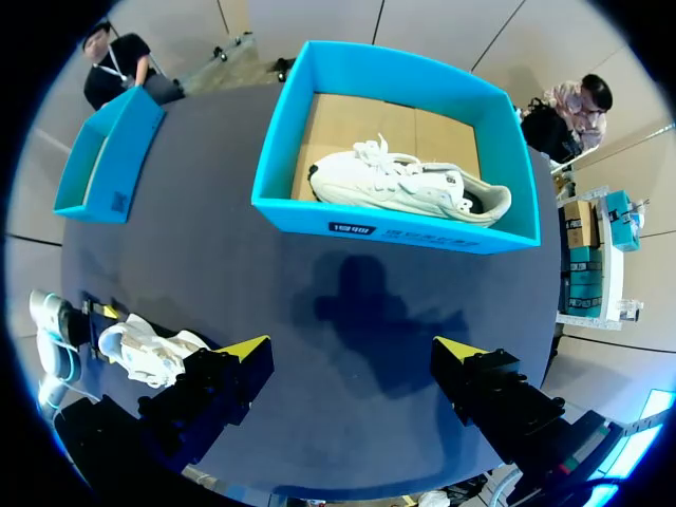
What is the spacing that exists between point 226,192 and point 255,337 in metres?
0.251

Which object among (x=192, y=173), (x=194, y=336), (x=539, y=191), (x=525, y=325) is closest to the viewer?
(x=194, y=336)

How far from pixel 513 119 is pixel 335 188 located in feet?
1.121

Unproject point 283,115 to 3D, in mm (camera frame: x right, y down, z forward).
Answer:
(-84, -175, 220)

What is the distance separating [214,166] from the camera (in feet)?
1.088

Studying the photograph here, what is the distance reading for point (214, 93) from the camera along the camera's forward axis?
339 mm

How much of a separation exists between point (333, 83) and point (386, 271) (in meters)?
0.367

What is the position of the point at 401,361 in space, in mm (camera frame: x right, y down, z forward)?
(83, 173, 343)

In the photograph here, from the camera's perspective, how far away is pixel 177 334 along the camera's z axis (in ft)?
0.997

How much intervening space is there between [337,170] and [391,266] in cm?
16.9

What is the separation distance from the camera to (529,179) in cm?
24.5

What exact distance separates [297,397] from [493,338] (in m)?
0.390

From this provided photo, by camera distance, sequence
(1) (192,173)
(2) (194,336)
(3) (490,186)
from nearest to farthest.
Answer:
(3) (490,186) < (2) (194,336) < (1) (192,173)

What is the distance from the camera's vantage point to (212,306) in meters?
0.317

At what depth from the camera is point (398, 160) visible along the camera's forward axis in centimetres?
27.1

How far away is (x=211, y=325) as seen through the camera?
0.315m

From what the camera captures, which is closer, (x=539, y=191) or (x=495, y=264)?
(x=495, y=264)

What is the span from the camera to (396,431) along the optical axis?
332 mm

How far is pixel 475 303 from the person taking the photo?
1.192 ft

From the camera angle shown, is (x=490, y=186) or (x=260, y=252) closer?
(x=490, y=186)

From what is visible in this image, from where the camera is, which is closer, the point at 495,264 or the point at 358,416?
the point at 358,416

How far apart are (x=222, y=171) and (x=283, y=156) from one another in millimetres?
167

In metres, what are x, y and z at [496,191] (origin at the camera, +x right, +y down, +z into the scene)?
(0.208, -0.098, 0.262)
